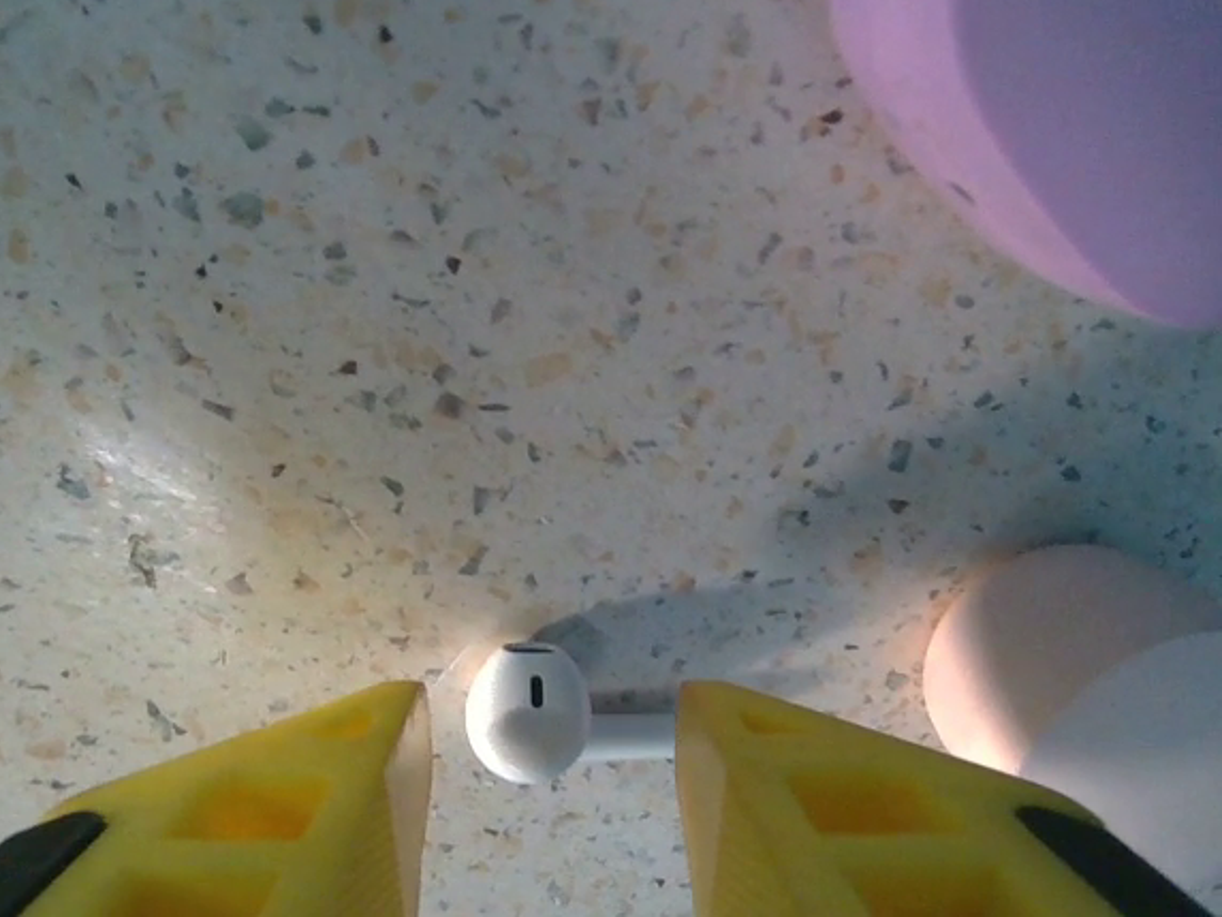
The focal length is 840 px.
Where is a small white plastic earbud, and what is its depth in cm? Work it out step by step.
Location: (528, 712)
Edge pixels: (569, 655), (569, 768)
Span in pixels = 768 - 655 = 113 px
True span ≈ 1.4 cm
Distance from the camera = focal length · true span / span in pixels = 840 · 1.4 / 113 = 10.4 cm
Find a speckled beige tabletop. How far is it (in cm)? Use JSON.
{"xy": [285, 212], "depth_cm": 8.1}
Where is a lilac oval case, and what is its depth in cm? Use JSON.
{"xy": [1052, 84], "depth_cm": 6.4}
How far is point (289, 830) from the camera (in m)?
0.072
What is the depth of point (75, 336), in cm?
8.2
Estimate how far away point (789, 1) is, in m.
0.081
